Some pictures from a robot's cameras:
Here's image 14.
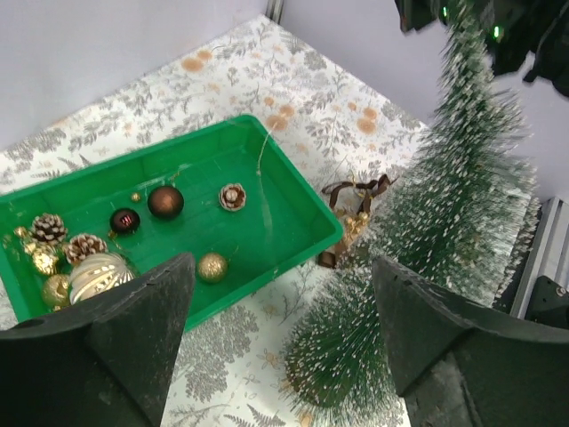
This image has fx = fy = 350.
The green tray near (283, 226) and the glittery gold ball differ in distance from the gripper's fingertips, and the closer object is the glittery gold ball.
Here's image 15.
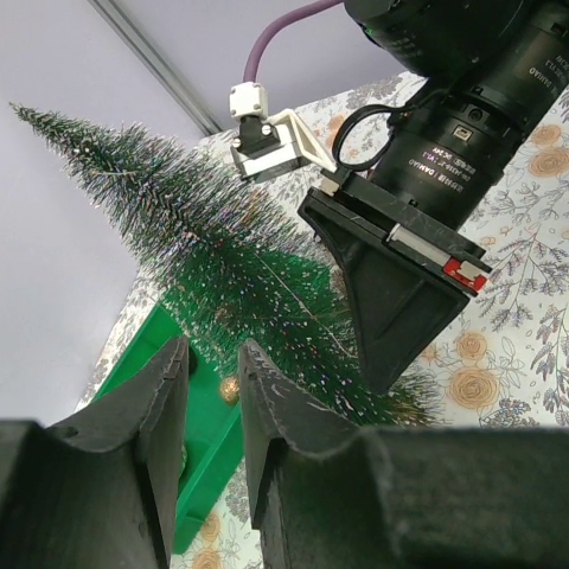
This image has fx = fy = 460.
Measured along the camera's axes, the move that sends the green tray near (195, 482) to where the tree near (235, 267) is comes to 3.3cm right, 21.3cm up and 18.5cm back.
